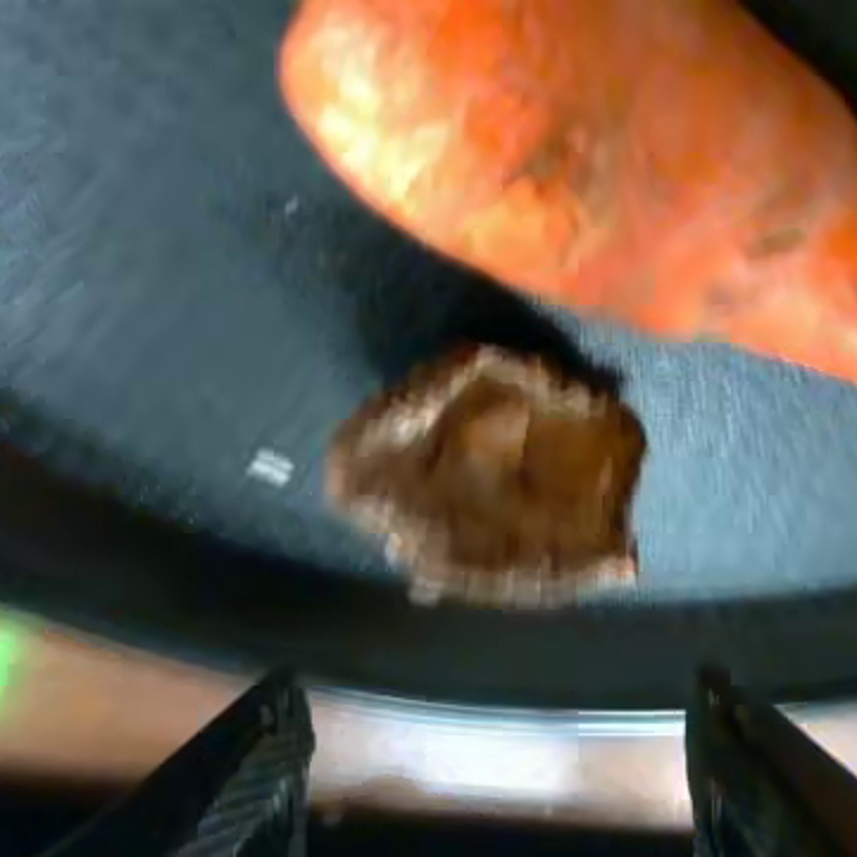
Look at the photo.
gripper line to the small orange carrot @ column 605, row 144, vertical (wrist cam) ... up: 65 millimetres
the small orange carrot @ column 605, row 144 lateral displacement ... right: 10 millimetres
